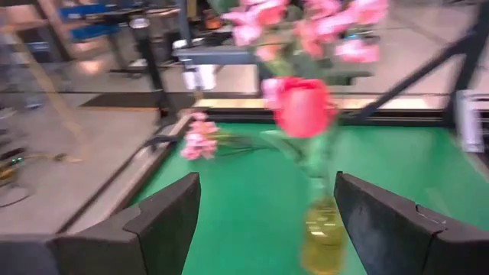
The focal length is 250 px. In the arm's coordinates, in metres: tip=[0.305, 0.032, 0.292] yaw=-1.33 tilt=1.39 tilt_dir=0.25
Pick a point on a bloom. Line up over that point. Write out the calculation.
Bloom: at (304, 114)
Going straight down, the gripper lands: below the image
Error right in the image ~ 0.029 m
Error up in the image ~ 0.066 m
Image right, in the arm's axes = (cos(yaw), sin(yaw)) = (cos(-1.33), sin(-1.33)) = (0.238, -0.971)
Image up, in the arm's axes = (-sin(yaw), cos(yaw)) = (0.971, 0.238)
Move = error right * image right + error up * image up = 0.029 * (0.238, -0.971) + 0.066 * (0.971, 0.238) = (0.071, -0.012) m
New position = tip + move = (0.305, 0.032) + (0.071, -0.012) = (0.376, 0.020) m
Length of the move = sqrt(0.071**2 + (-0.012)**2) = 0.072 m
Lined up to begin with (within 0.02 m)? 0.072 >= 0.02, so no
